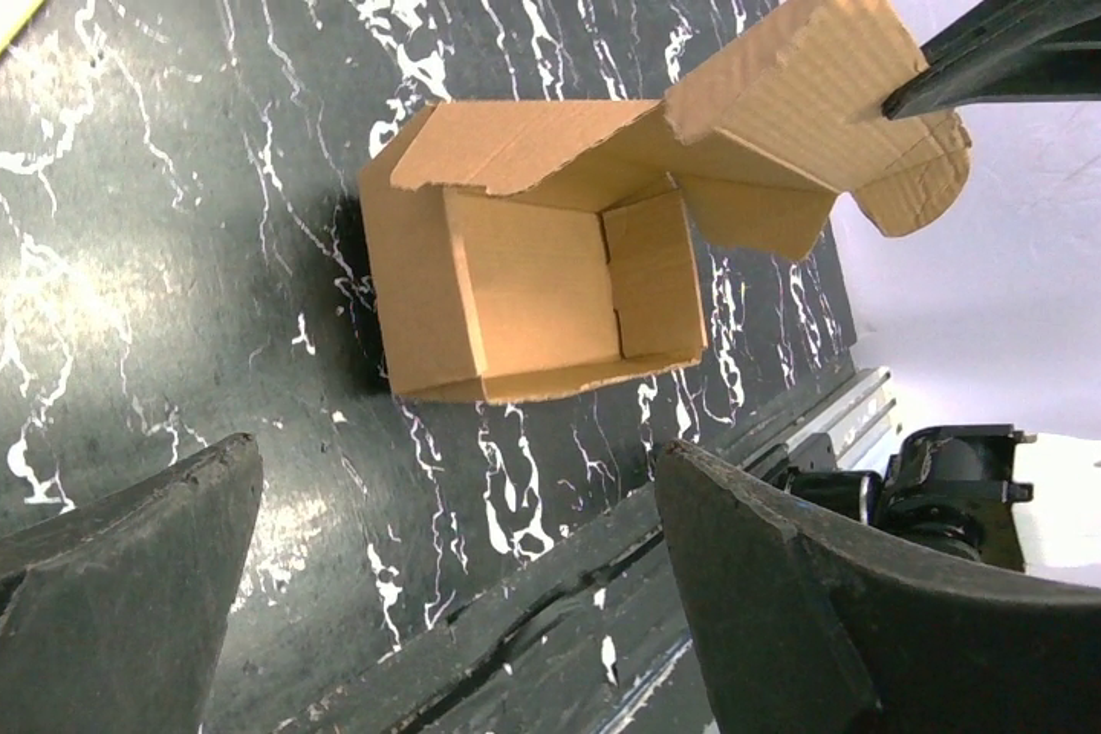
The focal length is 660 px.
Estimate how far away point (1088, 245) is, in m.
0.553
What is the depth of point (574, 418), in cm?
35.7
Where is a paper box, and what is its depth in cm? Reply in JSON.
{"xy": [548, 321], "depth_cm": 33.2}
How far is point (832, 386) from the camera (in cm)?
61.2
